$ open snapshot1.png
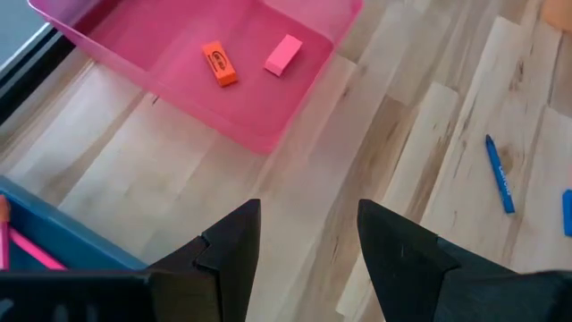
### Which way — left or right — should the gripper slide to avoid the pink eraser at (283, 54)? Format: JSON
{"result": "right"}

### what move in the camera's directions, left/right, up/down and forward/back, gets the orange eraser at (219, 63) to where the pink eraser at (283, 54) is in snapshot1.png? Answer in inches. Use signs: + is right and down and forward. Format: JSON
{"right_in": 2.7, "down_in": -0.5, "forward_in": 0.4}

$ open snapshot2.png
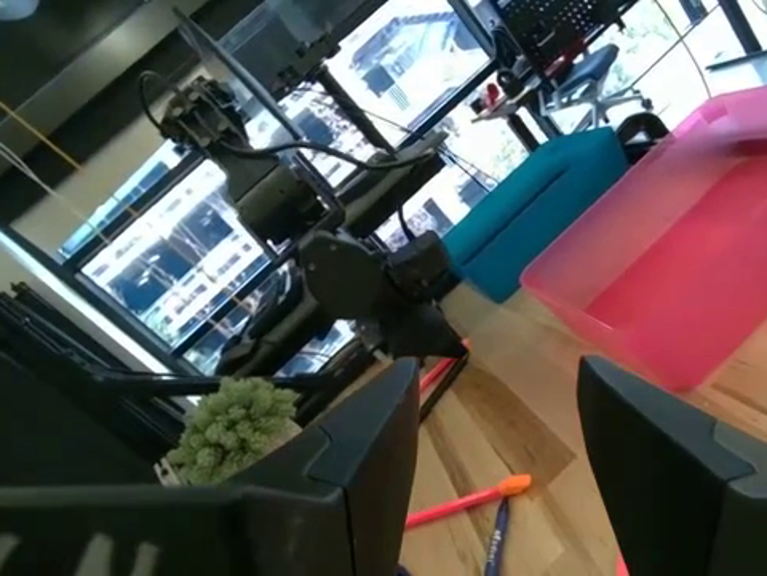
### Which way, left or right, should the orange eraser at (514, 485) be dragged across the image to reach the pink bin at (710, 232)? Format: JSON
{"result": "right"}

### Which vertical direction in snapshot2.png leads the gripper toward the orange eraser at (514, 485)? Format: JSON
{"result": "down"}

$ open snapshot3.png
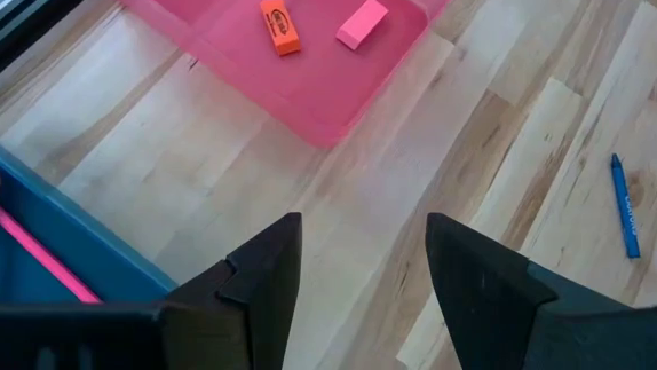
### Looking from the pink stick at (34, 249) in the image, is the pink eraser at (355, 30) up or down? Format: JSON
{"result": "up"}

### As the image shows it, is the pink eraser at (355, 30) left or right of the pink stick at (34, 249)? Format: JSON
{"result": "right"}

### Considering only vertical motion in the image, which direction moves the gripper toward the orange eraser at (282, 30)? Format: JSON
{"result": "up"}

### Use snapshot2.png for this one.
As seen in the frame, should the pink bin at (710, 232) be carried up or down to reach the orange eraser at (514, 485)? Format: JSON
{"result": "down"}

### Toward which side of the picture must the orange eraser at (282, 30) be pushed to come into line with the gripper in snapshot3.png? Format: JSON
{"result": "right"}

